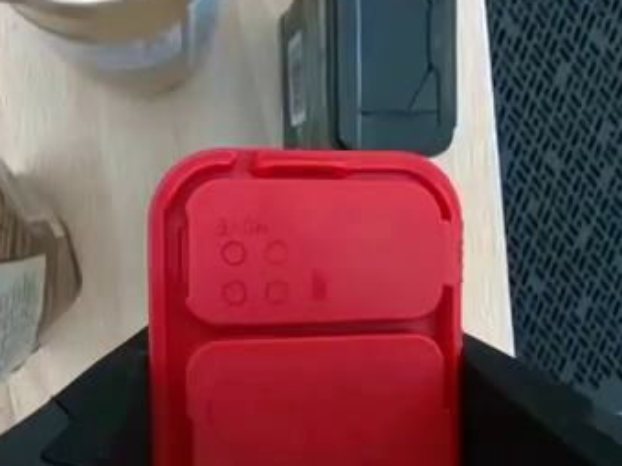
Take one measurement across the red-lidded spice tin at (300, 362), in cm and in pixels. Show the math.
Actual size ≈ 4.7 cm
Edges: (148, 364), (460, 360)
Size in the image = sqrt((460 - 148)^2 + (364 - 360)^2) = 312 px
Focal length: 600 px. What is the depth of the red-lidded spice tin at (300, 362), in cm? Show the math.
Distance = focal length * actual size / size in the image = 600 * 4.7 / 312 = 9.0 cm
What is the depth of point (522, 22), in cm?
55.6
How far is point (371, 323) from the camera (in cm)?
8.6
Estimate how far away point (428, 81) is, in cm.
14.3
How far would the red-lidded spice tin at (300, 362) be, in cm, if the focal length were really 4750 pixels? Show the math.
Distance = focal length * actual size / size in the image = 4750 * 4.7 / 312 = 71.6 cm
